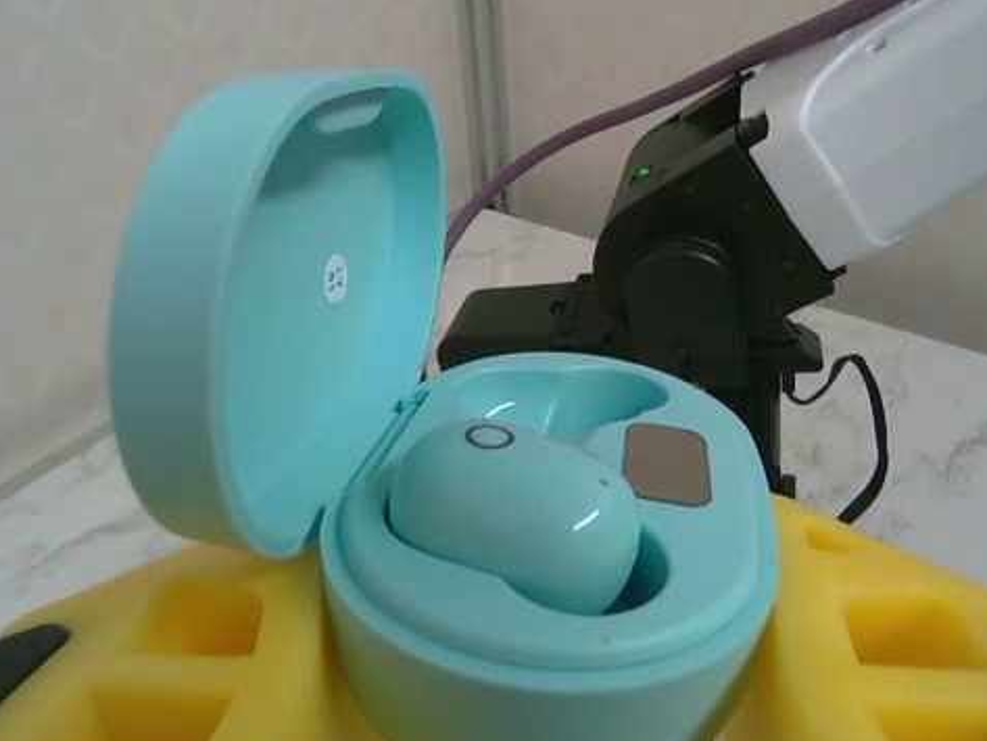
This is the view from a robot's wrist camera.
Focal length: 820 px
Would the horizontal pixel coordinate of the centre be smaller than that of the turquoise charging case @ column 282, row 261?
No

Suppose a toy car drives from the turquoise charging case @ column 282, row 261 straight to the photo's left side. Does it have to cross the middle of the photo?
No

